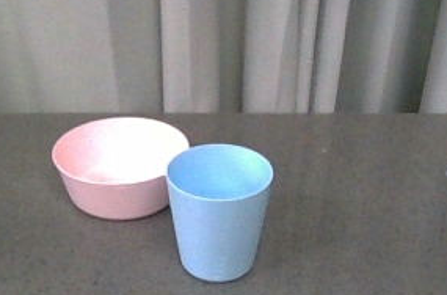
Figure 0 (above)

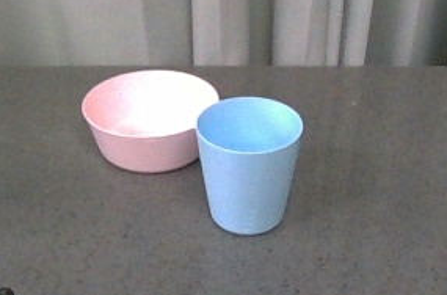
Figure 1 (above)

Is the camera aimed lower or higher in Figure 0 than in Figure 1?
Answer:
higher
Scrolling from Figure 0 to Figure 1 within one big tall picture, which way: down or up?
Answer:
down
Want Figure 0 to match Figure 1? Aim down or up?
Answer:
down
